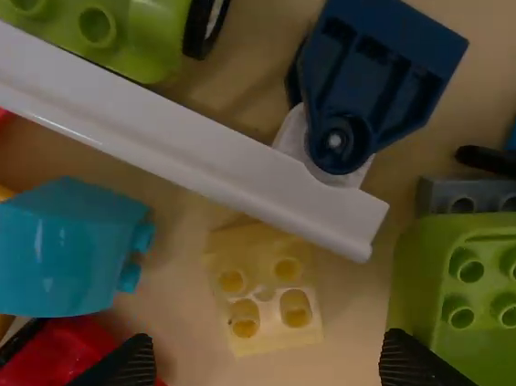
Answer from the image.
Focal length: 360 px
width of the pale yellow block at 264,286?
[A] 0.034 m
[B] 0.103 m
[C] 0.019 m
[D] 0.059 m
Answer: A
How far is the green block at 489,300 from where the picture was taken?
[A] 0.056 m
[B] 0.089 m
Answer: B
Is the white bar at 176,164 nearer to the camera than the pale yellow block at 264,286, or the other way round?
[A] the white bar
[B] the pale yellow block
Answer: A
